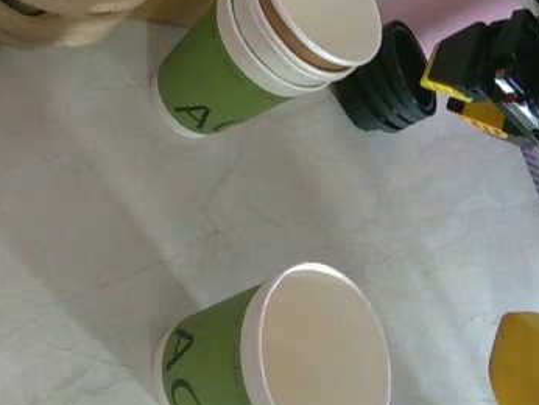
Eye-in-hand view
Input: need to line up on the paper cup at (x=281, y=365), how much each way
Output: 5.0 cm right, 19.1 cm down
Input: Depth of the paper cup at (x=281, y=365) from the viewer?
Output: 32.7 cm
